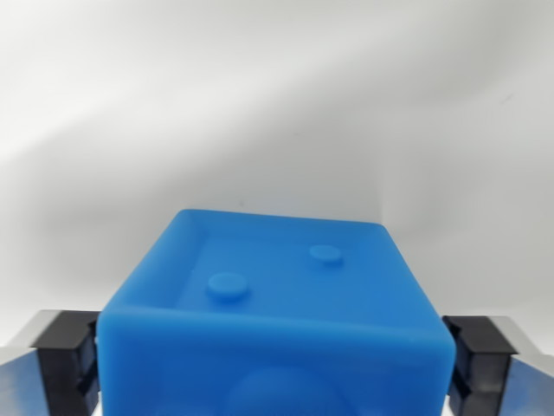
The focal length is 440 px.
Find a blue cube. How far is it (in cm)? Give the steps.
Position in the image: (248, 315)
Edge pixels: (102, 312), (434, 312)
Size in pixels = 434 - 102 = 332 px
True size ≈ 5.5 cm
Depth = focal length * true size / size in pixels = 440 * 5.5 / 332 = 7.3 cm
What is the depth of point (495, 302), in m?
0.121
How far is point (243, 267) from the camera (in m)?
0.087
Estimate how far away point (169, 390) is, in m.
0.071
